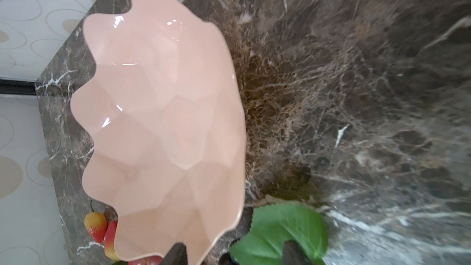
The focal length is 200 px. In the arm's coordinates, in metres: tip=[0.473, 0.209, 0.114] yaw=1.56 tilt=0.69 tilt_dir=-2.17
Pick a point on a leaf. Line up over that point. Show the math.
Leaf: pixel (285, 222)
Spot straight below the gripper: (295, 189)
Error right in the image ≈ 0.002 m
Error up in the image ≈ -0.015 m
Image right, in the arm's axes = (cos(yaw), sin(yaw)) = (cos(1.56), sin(1.56)) = (0.011, 1.000)
Image up, in the arm's axes = (-sin(yaw), cos(yaw)) = (-1.000, 0.011)
Move = error right * image right + error up * image up = 0.002 * (0.011, 1.000) + (-0.015) * (-1.000, 0.011) = (0.015, 0.002) m
Target = tip + move = (0.473, 0.209) + (0.015, 0.002) = (0.488, 0.211) m
Distance to move = sqrt(0.015^2 + 0.002^2) = 0.015 m
Lined up before moving (within 0.02 m)? 0.015 < 0.02, so yes
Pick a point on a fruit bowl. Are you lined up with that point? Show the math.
Fruit bowl: pixel (158, 109)
Spot straight below the gripper: (295, 189)
Error right in the image ≈ -0.172 m
Error up in the image ≈ 0.068 m
Image right, in the arm's axes = (cos(yaw), sin(yaw)) = (cos(1.56), sin(1.56)) = (0.011, 1.000)
Image up, in the arm's axes = (-sin(yaw), cos(yaw)) = (-1.000, 0.011)
Move = error right * image right + error up * image up = -0.172 * (0.011, 1.000) + 0.068 * (-1.000, 0.011) = (-0.070, -0.171) m
Target = tip + move = (0.473, 0.209) + (-0.070, -0.171) = (0.403, 0.038) m
Distance to move = sqrt((-0.070)^2 + (-0.171)^2) = 0.185 m
Lined up (within 0.02 m)? 0.185 >= 0.02, so no
